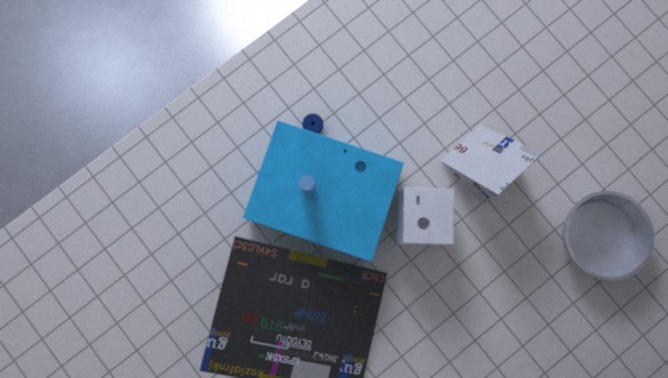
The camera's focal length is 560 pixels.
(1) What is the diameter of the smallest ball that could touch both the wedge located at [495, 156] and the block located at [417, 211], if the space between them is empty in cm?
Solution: About 3.2 cm.
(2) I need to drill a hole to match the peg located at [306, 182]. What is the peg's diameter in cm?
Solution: About 1.9 cm.
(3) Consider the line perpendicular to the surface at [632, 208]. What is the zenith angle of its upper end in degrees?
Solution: About 75 degrees.
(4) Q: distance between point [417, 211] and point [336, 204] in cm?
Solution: About 10.5 cm.
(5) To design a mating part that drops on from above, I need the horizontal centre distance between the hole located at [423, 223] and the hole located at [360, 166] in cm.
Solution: About 10.9 cm.
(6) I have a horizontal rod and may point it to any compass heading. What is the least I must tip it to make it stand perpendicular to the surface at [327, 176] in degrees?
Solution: About 90 degrees.
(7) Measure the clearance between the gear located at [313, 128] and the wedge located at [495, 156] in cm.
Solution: About 17.4 cm.
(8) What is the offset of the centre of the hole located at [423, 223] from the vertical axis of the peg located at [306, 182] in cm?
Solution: About 15.5 cm.
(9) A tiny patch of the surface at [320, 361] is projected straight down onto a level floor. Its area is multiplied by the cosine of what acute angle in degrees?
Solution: About 17 degrees.
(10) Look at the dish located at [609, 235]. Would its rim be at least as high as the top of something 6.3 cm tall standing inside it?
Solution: No.
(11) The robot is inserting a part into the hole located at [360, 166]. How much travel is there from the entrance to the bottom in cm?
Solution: About 0.8 cm.
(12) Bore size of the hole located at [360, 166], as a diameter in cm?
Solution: About 1.5 cm.
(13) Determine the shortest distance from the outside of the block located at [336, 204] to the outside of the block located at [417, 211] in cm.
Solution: About 0.9 cm.
